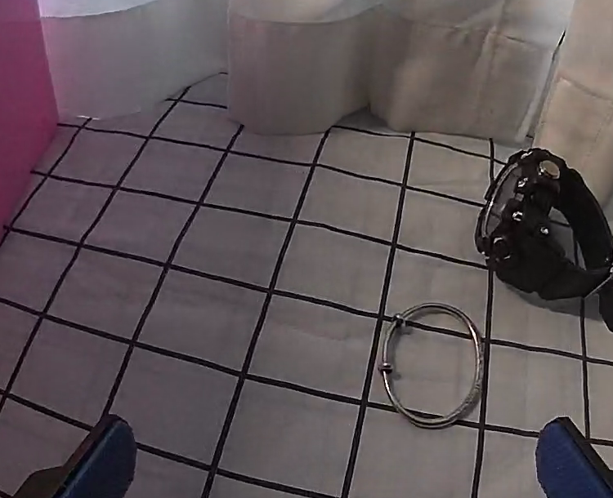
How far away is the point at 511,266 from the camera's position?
0.652 ft

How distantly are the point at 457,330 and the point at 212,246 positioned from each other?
4.49 inches

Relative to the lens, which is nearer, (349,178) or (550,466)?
(550,466)

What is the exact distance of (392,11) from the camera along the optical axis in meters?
0.234

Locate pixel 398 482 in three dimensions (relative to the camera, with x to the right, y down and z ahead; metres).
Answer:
(0.032, 0.084, 0.163)

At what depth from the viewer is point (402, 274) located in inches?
8.64

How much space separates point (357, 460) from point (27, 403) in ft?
0.436

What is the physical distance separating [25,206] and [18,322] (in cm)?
7.2

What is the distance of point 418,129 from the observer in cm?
27.9

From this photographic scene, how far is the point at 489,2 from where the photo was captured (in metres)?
0.212

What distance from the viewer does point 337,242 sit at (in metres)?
0.228

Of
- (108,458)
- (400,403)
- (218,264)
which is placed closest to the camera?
(108,458)

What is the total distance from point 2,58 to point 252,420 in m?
0.197

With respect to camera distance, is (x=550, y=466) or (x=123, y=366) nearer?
(x=550, y=466)

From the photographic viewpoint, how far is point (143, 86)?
0.911 feet

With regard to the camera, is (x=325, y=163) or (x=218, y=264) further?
(x=325, y=163)

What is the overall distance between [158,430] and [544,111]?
237mm

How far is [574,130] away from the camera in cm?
22.3

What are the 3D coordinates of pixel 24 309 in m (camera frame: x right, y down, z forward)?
(-0.128, 0.025, 0.200)

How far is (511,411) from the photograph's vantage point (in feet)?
0.593

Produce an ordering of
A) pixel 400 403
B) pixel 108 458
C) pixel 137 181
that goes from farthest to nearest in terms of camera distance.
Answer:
pixel 137 181
pixel 400 403
pixel 108 458

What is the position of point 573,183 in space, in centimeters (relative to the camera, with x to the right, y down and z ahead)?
(12.9, -3.4, 21.9)

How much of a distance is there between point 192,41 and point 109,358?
0.643ft
